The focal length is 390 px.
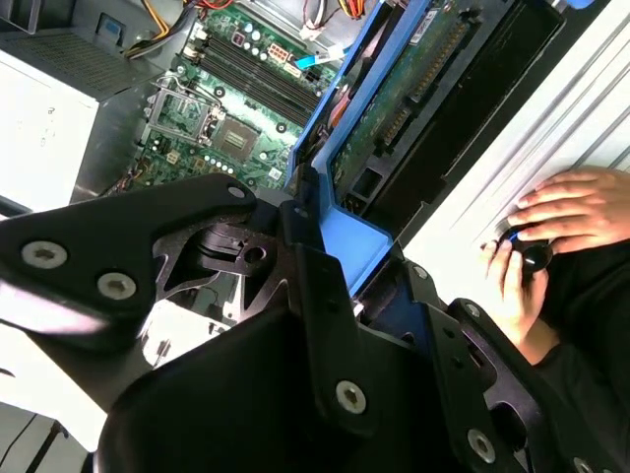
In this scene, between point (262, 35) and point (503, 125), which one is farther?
point (262, 35)

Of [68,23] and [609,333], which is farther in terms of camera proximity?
[609,333]

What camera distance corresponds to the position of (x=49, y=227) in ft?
0.231

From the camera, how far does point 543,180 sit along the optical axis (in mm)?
481

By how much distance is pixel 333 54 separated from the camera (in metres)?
0.346

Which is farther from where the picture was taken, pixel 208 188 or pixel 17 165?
pixel 17 165

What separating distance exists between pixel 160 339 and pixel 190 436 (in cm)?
60.1

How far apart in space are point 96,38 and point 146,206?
15.59 inches

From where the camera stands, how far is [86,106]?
0.281 meters

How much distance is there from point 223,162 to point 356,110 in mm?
319

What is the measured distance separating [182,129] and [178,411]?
0.417 metres

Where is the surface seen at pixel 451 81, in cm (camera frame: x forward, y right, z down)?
(12.2, 4.3, -4.8)

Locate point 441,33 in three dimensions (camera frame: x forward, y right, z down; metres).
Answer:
(0.123, 0.041, -0.064)

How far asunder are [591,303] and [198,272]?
2.422ft

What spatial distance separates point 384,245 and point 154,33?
14.83 inches

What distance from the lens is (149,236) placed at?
0.080 metres

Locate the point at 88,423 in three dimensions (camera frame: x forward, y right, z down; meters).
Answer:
(0.064, -0.038, 0.031)

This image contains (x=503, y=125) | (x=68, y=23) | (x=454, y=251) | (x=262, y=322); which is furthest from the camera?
(x=454, y=251)

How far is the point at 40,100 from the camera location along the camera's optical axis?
0.278 m

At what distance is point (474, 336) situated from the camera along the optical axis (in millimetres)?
113

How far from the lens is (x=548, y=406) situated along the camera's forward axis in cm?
9.3

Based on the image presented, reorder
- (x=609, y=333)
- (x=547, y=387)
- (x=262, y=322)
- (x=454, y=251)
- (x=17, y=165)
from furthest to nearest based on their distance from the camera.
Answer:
(x=609, y=333) → (x=454, y=251) → (x=17, y=165) → (x=547, y=387) → (x=262, y=322)

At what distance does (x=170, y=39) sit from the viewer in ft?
1.287
